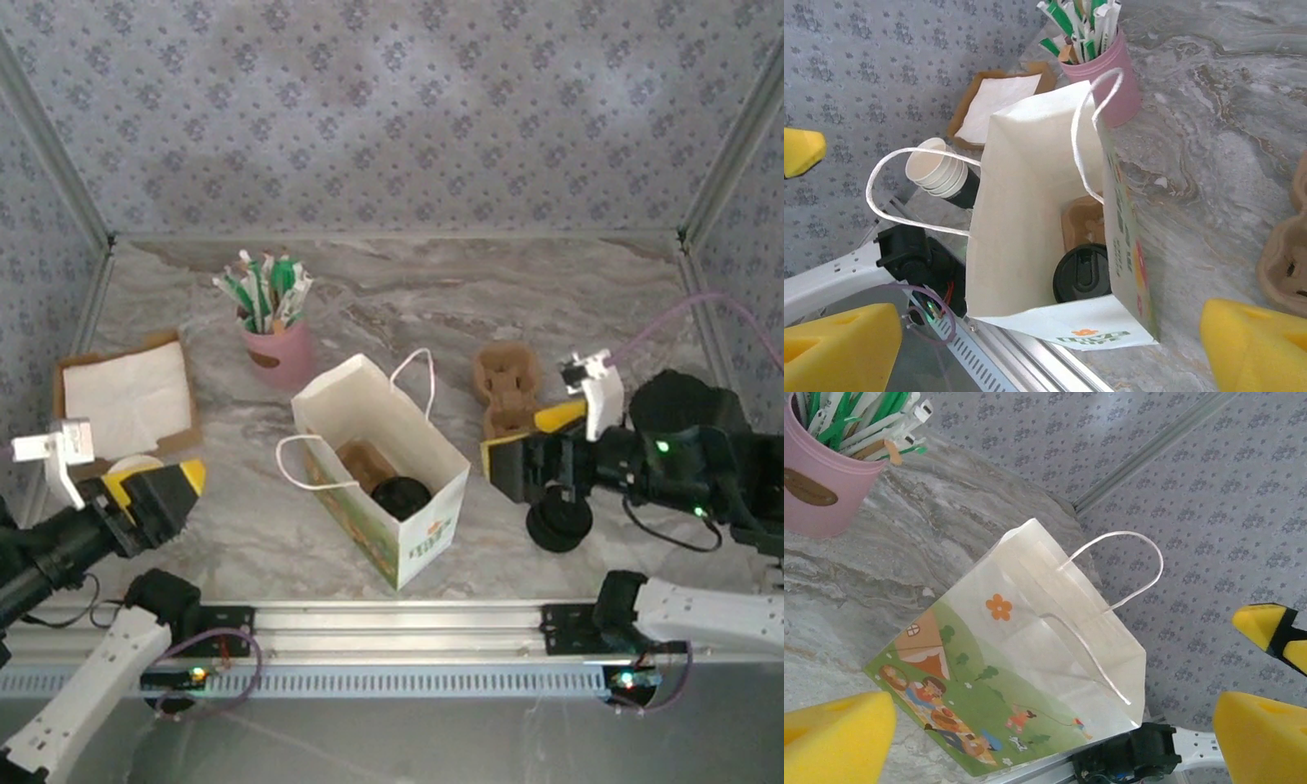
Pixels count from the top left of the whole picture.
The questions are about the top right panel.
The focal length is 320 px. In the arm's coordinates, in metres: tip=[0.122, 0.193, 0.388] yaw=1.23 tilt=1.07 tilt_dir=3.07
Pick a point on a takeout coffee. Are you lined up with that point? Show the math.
Takeout coffee: at (1082, 274)
Where the gripper would land if lowered straight down: (1188, 375)
Error right in the image: about -0.074 m
Error up in the image: about 0.096 m
Image right, in the arm's axes = (cos(yaw), sin(yaw)) = (cos(1.23), sin(1.23)) = (0.334, 0.942)
Image up, in the arm's axes = (-sin(yaw), cos(yaw)) = (-0.942, 0.334)
Move = error right * image right + error up * image up = -0.074 * (0.334, 0.942) + 0.096 * (-0.942, 0.334) = (-0.115, -0.038) m
Goal = tip + move = (0.122, 0.193) + (-0.115, -0.038) = (0.007, 0.155) m
Distance to move = sqrt((-0.115)^2 + (-0.038)^2) = 0.121 m
Lined up (within 0.02 m)? 0.121 >= 0.02, so no
